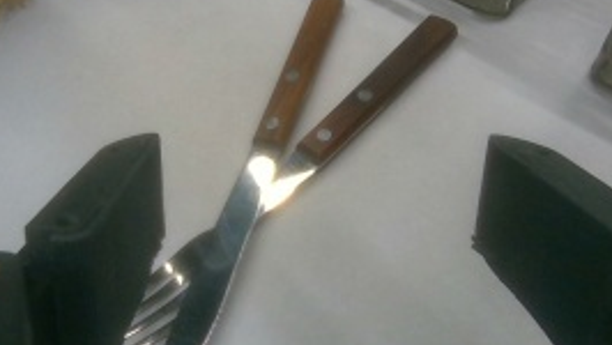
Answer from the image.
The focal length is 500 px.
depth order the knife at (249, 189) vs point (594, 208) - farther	The knife at (249, 189)
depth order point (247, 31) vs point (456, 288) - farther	Point (247, 31)
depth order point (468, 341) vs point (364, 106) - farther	Point (364, 106)
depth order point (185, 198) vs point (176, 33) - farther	Point (176, 33)
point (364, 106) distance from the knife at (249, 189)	59 mm
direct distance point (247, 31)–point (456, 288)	159 mm
